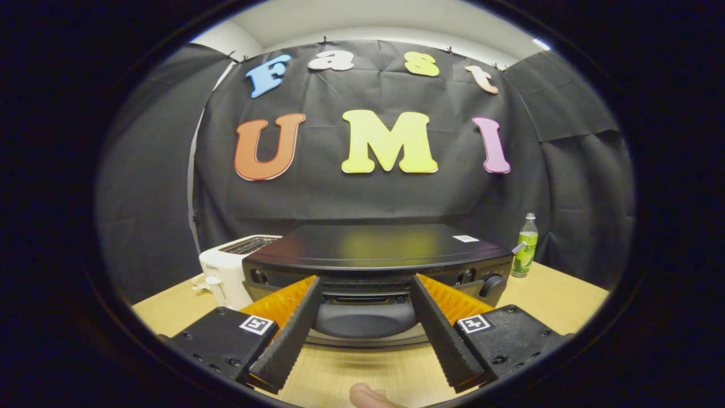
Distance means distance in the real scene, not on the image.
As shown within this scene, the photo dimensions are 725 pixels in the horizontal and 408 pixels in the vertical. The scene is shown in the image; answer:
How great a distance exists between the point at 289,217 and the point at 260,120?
517 millimetres

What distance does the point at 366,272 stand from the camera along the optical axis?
16.7 centimetres

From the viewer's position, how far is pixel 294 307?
95 mm

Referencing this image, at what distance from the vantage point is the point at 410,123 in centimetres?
65.4

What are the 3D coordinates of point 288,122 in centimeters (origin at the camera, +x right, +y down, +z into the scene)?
(-31.7, -41.5, 62.2)

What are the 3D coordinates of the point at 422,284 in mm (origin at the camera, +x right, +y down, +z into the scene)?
(42, 63, 127)

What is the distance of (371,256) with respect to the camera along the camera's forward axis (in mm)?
200

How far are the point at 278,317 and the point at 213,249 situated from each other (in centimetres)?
30.3

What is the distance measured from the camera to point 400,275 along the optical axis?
0.167 metres

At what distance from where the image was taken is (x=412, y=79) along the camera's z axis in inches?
26.63

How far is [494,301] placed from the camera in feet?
0.566

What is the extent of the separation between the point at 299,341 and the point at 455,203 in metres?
0.654

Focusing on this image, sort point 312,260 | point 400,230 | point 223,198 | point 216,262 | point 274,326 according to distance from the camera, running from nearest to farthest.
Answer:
point 274,326 → point 312,260 → point 216,262 → point 400,230 → point 223,198

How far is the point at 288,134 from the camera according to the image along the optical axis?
0.618 m

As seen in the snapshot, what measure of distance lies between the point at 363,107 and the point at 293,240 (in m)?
0.679

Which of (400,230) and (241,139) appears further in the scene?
(241,139)

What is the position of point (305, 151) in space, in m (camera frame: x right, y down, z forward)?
(-0.222, -0.251, 0.615)

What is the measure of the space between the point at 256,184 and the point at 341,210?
0.345 meters

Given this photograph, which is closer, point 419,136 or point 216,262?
point 216,262

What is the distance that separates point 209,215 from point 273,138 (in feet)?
1.521

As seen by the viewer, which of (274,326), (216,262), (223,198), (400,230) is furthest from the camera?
(223,198)

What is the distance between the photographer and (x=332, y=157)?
24.46 inches

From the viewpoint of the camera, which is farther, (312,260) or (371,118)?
(371,118)
